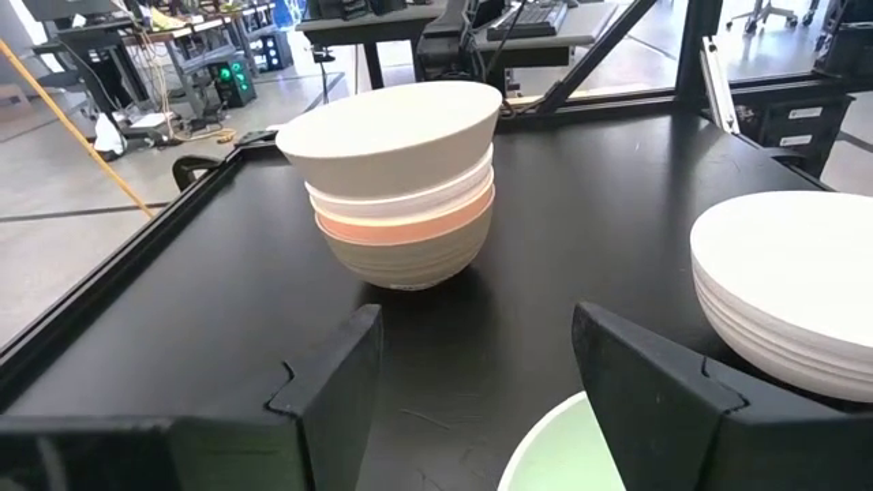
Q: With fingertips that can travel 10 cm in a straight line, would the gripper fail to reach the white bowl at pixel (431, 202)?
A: yes
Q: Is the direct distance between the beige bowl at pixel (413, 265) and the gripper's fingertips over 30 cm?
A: no
